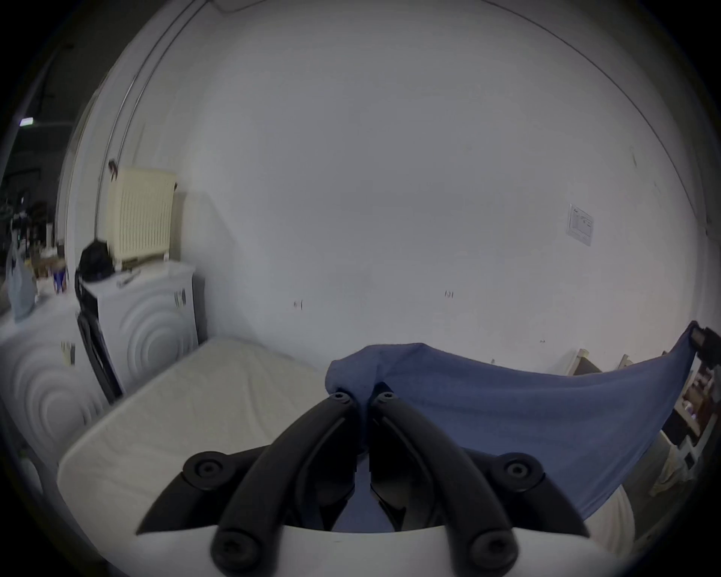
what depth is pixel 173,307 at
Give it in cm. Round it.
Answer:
78
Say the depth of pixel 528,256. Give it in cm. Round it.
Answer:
76
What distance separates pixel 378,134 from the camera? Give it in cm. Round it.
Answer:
74
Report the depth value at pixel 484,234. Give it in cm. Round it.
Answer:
78
